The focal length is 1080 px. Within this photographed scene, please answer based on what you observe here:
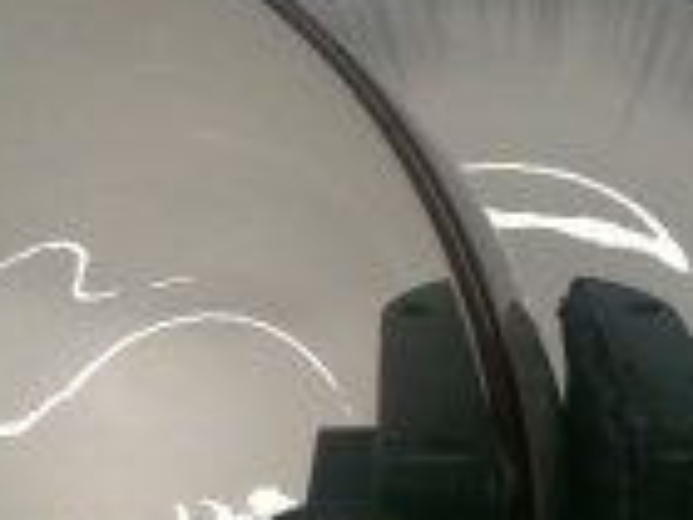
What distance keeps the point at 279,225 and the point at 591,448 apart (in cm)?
5.9

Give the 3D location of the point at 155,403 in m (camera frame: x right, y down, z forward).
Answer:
(-0.025, 0.020, 0.147)

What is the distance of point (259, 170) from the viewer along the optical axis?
125mm

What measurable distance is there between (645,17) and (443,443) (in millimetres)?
152

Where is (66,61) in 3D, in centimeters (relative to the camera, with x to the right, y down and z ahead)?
(-3.0, -2.1, 11.8)

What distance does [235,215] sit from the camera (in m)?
0.132

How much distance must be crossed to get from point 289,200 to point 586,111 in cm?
10.2

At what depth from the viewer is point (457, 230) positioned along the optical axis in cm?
8.9

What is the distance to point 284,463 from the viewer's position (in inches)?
5.67

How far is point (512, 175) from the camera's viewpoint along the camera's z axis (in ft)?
0.716

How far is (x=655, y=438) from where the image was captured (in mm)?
74

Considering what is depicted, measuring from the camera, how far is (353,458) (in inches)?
3.27

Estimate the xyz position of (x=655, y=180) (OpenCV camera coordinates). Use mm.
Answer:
(61, -15, 207)

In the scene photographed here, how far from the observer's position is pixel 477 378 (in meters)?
0.083

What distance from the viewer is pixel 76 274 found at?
142 millimetres

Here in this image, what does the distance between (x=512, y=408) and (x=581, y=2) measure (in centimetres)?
14.5

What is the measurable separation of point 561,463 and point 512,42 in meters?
0.143

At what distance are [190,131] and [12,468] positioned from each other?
0.185ft
